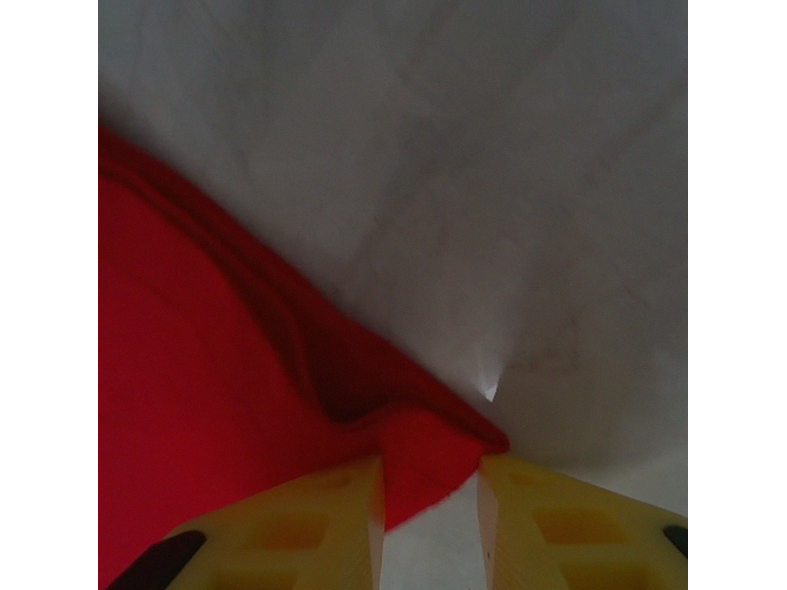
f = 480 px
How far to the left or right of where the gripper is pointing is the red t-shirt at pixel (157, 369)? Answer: 0.051 metres left.
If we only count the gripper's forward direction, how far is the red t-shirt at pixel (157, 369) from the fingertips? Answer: 0.007 metres.
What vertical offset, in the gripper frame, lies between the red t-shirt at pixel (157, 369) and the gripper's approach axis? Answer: That's 0.021 metres up, gripper frame.
